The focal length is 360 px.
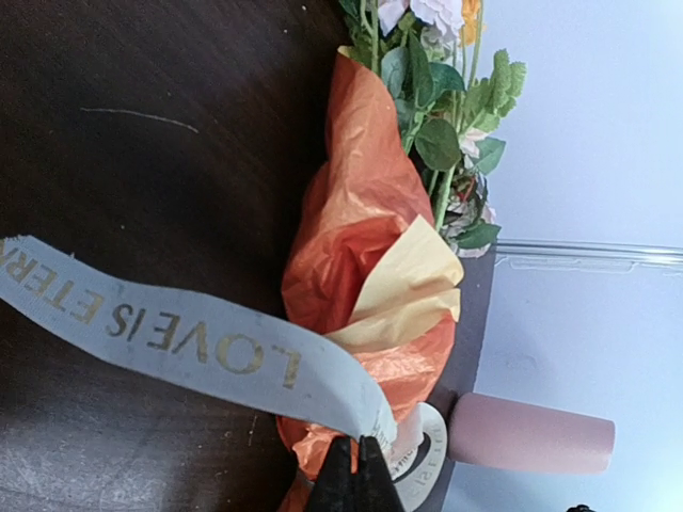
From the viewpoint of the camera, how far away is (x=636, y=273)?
66.4 cm

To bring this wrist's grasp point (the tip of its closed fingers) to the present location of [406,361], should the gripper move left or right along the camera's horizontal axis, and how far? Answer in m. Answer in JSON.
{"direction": "right", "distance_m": 0.027}

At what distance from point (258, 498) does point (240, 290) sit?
0.423ft

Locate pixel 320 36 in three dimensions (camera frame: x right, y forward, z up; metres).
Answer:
(-0.020, 0.209, 0.155)

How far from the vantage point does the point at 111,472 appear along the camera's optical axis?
108 mm

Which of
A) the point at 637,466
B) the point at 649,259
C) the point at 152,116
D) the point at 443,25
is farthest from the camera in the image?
the point at 649,259

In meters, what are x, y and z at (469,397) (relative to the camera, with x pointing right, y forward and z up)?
(0.195, 0.546, -0.217)

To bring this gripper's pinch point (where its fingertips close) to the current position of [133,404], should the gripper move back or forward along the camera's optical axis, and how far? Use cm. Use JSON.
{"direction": "forward", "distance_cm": 2.8}

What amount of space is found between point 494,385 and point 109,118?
0.81m

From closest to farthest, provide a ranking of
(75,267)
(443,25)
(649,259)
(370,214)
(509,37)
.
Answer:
(75,267), (370,214), (443,25), (509,37), (649,259)

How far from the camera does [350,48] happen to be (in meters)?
0.22

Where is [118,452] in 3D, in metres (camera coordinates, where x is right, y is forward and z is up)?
(-0.095, 0.113, -0.077)

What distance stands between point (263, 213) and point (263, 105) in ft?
0.19

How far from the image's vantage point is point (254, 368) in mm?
96

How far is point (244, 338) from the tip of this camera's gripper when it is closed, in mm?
46

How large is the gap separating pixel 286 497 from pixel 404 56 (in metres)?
0.30

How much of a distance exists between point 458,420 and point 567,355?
35.0cm

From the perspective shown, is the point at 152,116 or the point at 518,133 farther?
the point at 518,133

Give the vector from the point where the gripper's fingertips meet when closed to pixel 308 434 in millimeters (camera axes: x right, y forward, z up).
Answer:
(-22, 72, -31)

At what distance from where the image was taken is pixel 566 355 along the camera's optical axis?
0.68 metres

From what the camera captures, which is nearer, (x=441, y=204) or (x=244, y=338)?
(x=244, y=338)

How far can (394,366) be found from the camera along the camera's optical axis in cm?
17.8

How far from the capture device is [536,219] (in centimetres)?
71.0

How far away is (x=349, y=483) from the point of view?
7.1 cm

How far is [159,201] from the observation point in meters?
0.13

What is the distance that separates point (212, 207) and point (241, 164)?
0.03 metres
